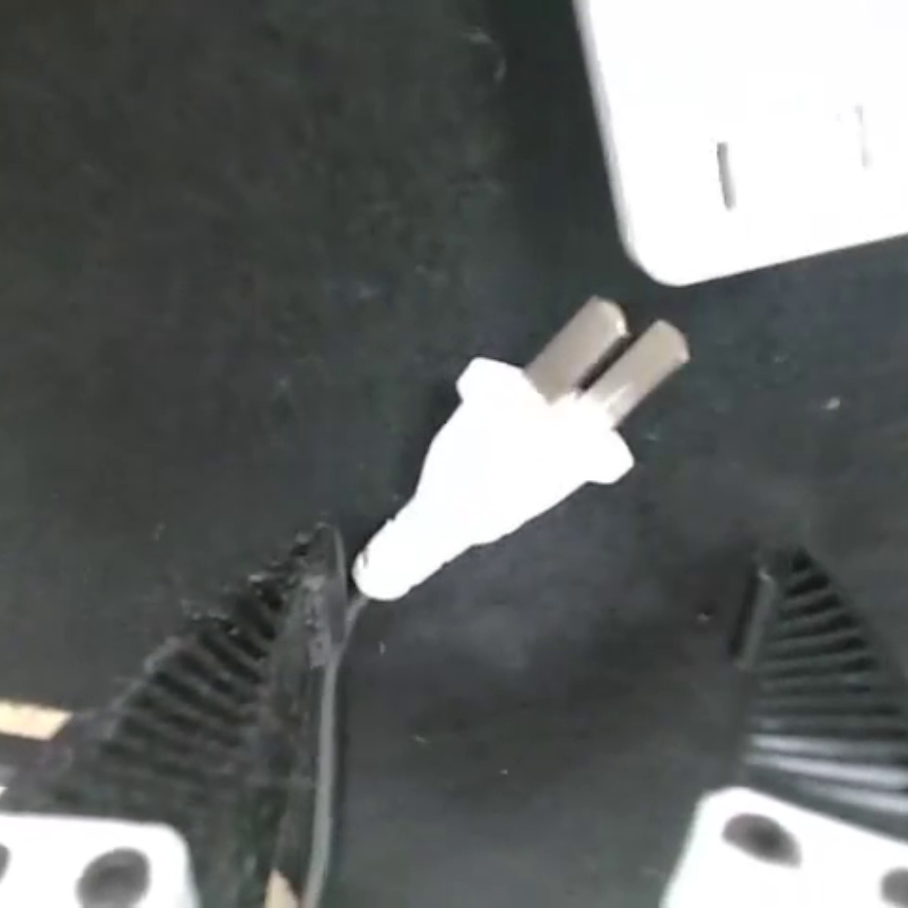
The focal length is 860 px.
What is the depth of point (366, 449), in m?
0.12
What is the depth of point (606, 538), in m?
0.12
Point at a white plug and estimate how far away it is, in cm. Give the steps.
Location: (540, 456)
Edge pixels: (468, 366), (546, 509)
Size in the image = √((546 - 468)² + (509 - 366)²) = 163 px
Physical size ≈ 2.3 cm
Depth = focal length · physical size / size in the image = 860 · 2.3 / 163 = 12.1 cm
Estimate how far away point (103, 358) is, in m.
0.11
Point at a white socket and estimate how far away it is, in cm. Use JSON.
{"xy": [776, 133], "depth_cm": 8.1}
